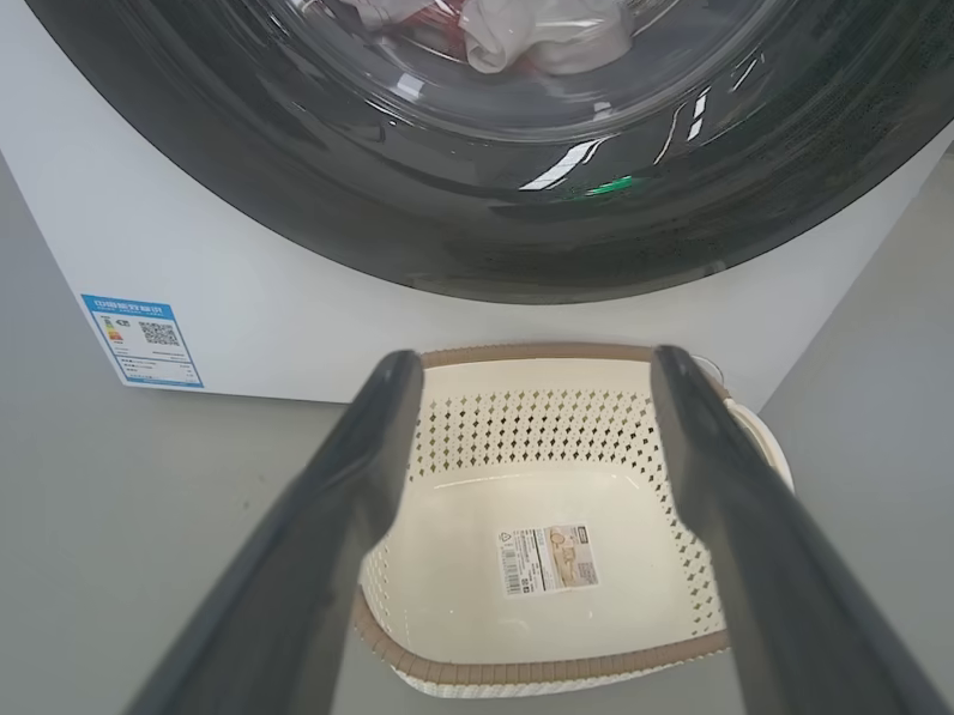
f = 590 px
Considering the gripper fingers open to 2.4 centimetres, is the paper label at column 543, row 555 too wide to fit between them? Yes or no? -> yes
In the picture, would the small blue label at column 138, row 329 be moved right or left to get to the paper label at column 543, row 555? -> right
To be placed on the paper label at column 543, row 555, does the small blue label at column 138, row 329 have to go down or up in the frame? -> down
